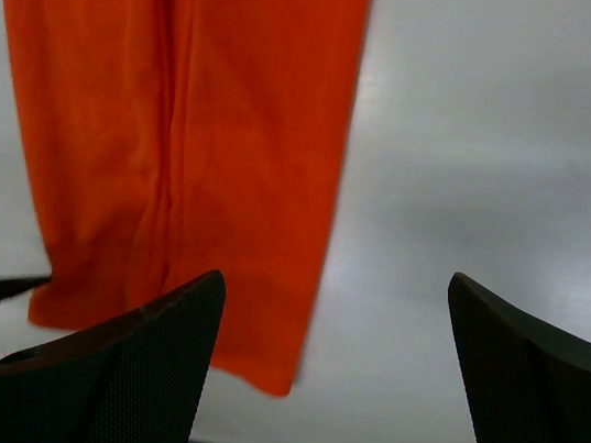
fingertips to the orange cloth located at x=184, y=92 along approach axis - 0.147 meters
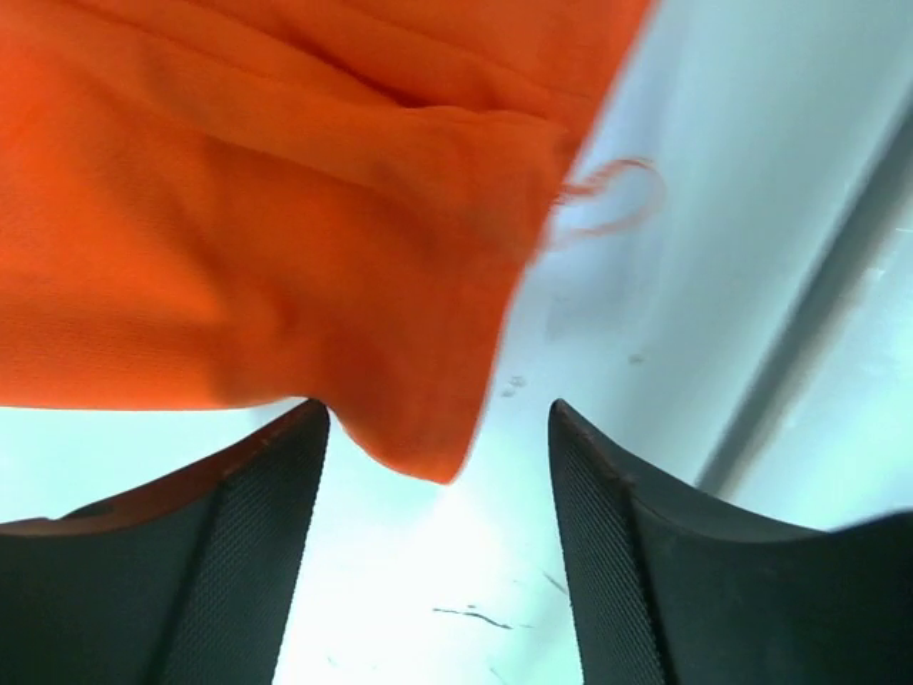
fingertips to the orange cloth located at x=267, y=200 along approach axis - 0.028 meters
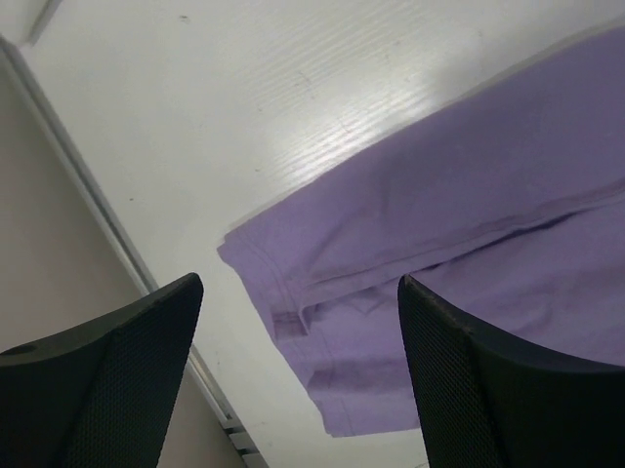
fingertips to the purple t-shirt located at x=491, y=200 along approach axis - 0.090 meters
